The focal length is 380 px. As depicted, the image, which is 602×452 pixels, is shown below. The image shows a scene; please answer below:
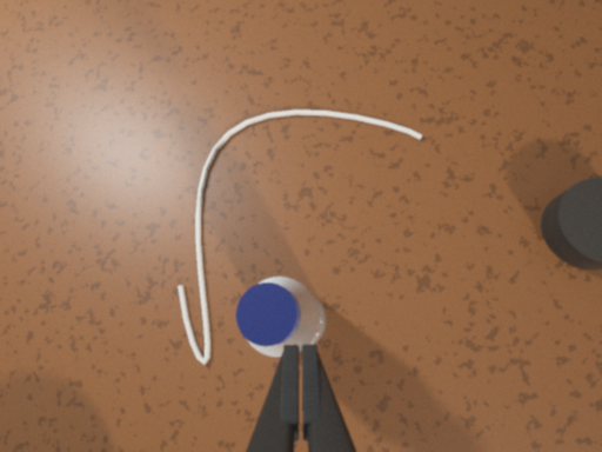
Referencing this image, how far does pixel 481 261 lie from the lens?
26.3 centimetres

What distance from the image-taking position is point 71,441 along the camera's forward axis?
27.0 centimetres

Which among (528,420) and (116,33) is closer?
(528,420)

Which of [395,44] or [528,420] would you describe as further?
[395,44]

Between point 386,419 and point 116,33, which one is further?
point 116,33

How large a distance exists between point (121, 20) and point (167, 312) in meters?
0.291

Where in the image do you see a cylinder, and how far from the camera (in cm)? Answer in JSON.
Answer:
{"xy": [576, 225], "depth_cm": 23.8}

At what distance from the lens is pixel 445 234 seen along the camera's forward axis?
27.2cm

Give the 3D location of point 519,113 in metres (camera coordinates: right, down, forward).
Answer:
(0.167, -0.086, 0.288)

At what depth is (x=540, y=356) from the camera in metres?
0.243

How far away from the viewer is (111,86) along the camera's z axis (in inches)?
13.80

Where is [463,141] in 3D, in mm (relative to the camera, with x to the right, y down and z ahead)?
(125, -64, 288)

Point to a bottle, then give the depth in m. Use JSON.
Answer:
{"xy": [280, 316], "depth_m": 0.179}

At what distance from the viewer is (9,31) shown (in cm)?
38.8

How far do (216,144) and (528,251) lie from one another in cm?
24.9

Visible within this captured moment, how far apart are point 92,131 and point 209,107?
111mm

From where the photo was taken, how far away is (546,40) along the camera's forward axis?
30.1 cm

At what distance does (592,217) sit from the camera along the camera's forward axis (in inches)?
9.36

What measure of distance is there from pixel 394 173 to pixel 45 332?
30.0 cm
